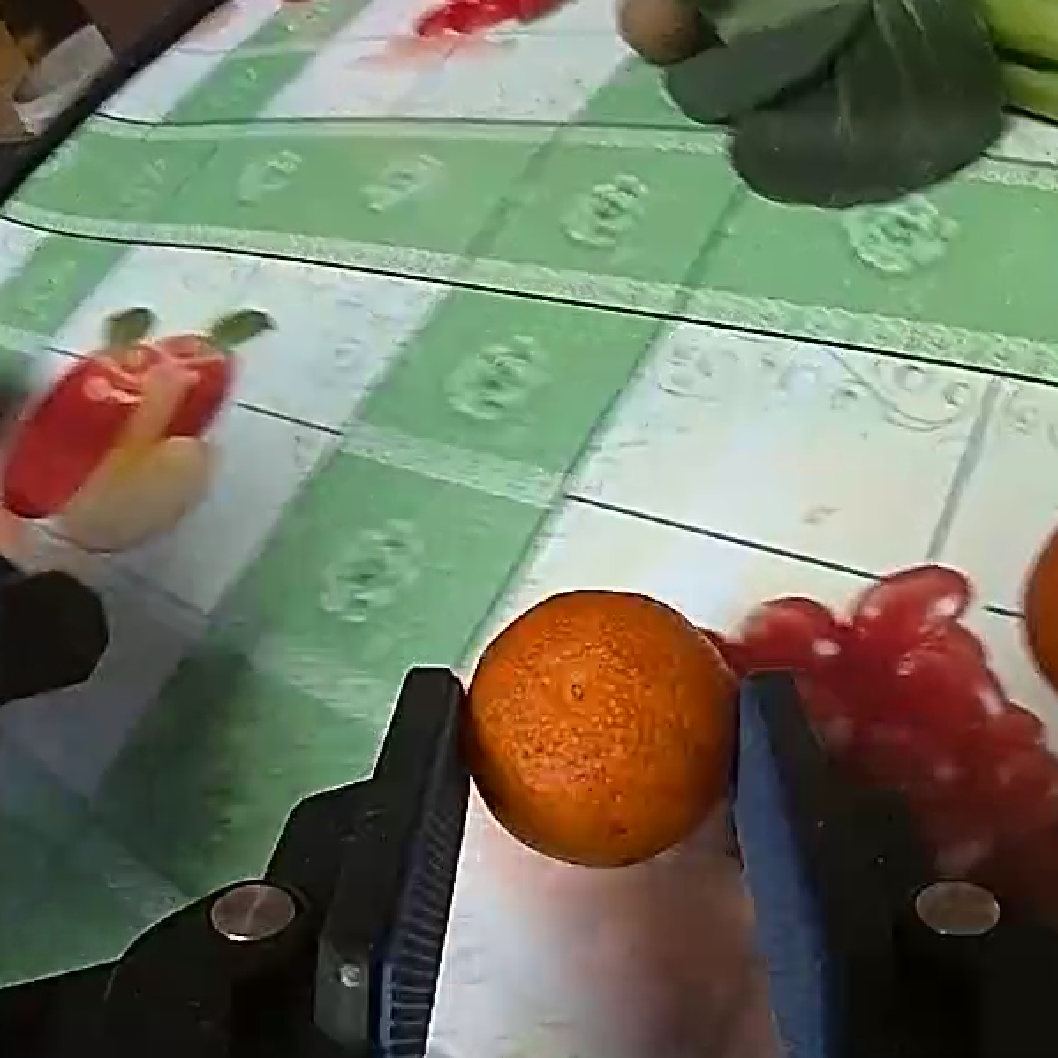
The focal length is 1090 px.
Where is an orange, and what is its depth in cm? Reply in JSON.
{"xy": [604, 707], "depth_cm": 10.8}
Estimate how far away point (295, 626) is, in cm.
20.1
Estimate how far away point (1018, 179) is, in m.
0.214
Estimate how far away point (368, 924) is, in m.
0.078
